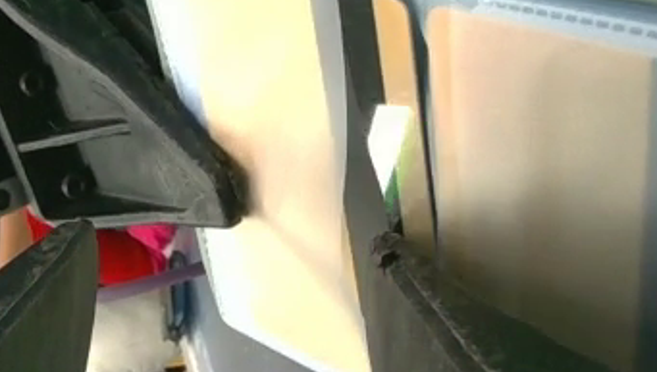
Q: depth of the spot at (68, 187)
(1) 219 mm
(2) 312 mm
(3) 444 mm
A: (1)
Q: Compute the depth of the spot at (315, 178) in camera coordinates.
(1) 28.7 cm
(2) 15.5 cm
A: (2)
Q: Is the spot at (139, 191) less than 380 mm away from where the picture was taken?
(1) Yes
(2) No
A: (1)
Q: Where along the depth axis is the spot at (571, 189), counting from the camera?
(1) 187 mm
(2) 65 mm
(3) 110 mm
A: (3)
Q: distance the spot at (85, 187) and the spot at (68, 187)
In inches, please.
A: 0.2 in.
